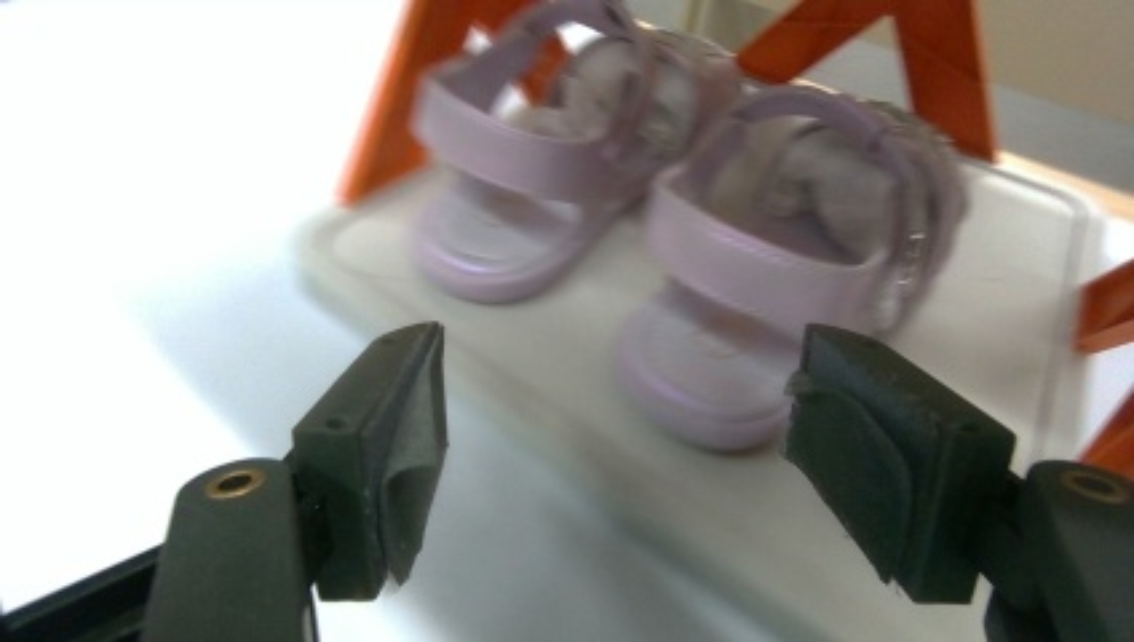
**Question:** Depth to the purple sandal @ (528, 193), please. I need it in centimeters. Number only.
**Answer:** 16.3

